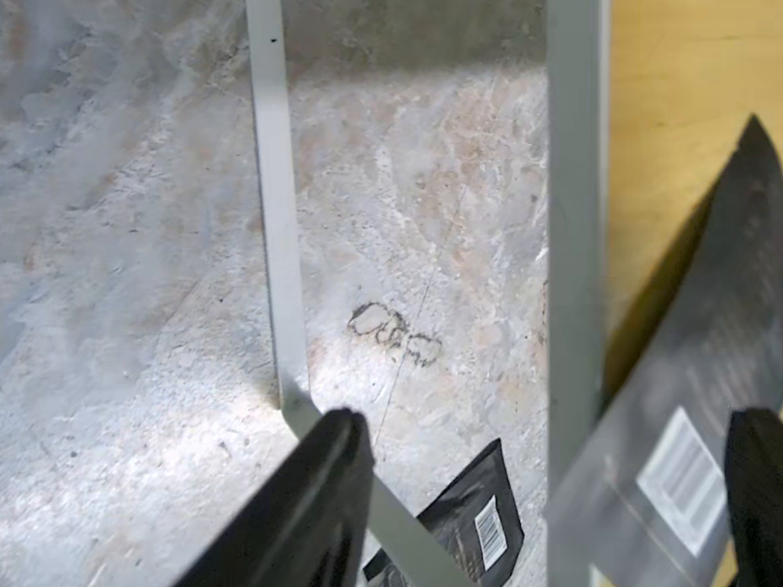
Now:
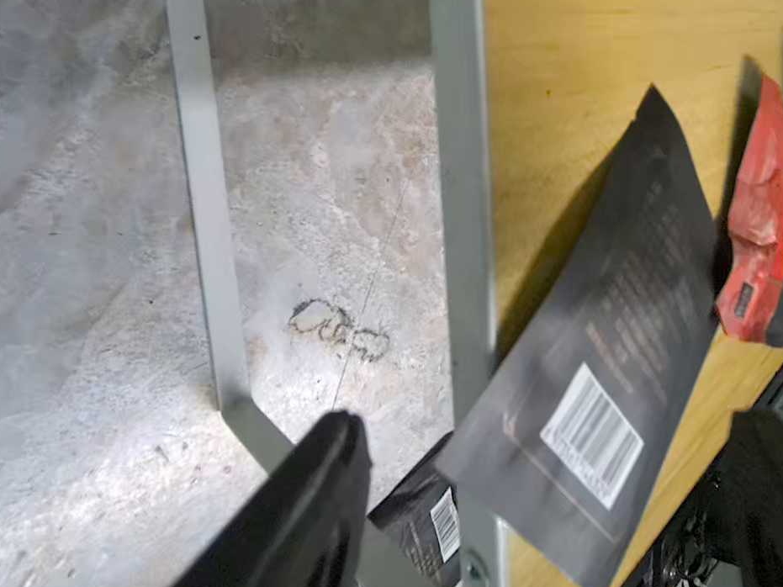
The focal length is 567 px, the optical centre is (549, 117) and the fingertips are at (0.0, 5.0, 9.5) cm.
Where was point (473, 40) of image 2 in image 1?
[594, 70]
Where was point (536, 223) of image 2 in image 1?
[643, 259]
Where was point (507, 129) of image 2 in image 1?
[623, 164]
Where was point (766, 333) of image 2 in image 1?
out of view
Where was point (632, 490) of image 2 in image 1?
[716, 537]
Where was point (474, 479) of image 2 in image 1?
[573, 524]
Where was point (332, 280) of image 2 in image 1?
[390, 284]
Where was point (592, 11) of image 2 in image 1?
[703, 38]
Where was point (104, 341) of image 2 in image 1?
[177, 337]
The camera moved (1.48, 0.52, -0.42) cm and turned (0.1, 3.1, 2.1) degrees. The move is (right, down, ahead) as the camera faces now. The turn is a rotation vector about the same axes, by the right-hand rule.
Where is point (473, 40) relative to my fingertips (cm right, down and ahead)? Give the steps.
In image 1: (594, 70)
Lens distortion: small
Corrected for the turn = (594, 70) rotated by (-0.1, -3.1, -2.1) degrees = (562, 70)
Disparity in x = 562 - 473 = 89 px
Pixels from centre = 562 - 549 = 13 px
Depth = (focal length × move right - pixels from centre × move ahead) / disparity = (567 × 1.48 - 13 × (-0.42)) / 89 = (839.16 - (-5.46)) / 89 = 844.62 / 89 = 9.5 cm
Right of the camera = (x - centre x) × depth / focal length = (473 - 549) × 9.5 / 567 = -1.3 cm
Down from the camera = (y - centre y) × depth / focal length = (40 - 117) × 9.5 / 567 = -1.3 cm
Offset = (right, down, depth) - fingertips = (-1.3, -1.3, 9.5) - (0.0, 5.0, 9.5) = (-1.3, -6.3, 0.0) cm
If I closed now, would that point be between the fingertips? no
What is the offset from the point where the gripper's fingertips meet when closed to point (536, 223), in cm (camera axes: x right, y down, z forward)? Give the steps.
In image 1: (643, 259)
Lens distortion: small
Corrected for the turn = (643, 259) rotated by (-0.1, -3.1, -2.1) degrees = (617, 256)
Disparity in x = 617 - 536 = 81 px
Pixels from centre = 617 - 549 = 68 px
Depth = (focal length × move right - pixels from centre × move ahead) / disparity = (567 × 1.48 - 68 × (-0.42)) / 81 = (839.16 - (-28.56)) / 81 = 867.72 / 81 = 10.7 cm
Right of the camera = (x - centre x) × depth / focal length = (536 - 549) × 10.7 / 567 = -0.2 cm
Down from the camera = (y - centre y) × depth / focal length = (223 - 117) × 10.7 / 567 = 2.0 cm
Offset = (right, down, depth) - fingertips = (-0.2, 2.0, 10.7) - (0.0, 5.0, 9.5) = (-0.2, -3.0, 1.2) cm
If I closed now, would that point be between the fingertips? no
